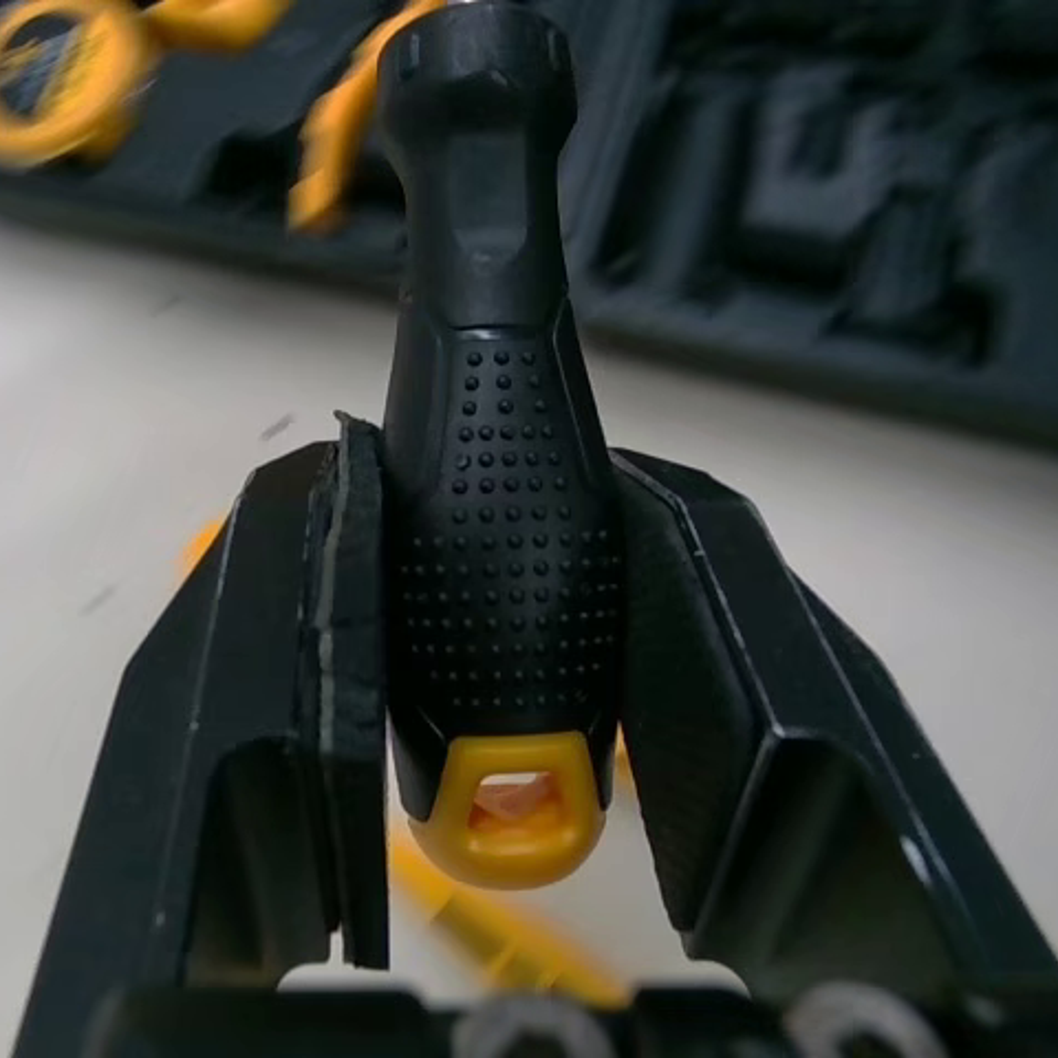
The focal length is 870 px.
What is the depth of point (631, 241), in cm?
20.8
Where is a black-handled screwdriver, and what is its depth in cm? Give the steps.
Location: (497, 552)
Edges: (384, 448), (605, 442)
Span in pixels = sqrt((605 - 384)**2 + (448 - 442)**2) = 221 px
Actual span ~ 2.1 cm
Distance from the camera = focal length * actual span / span in pixels = 870 * 2.1 / 221 = 8.3 cm
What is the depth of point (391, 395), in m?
0.087
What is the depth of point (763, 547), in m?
0.069
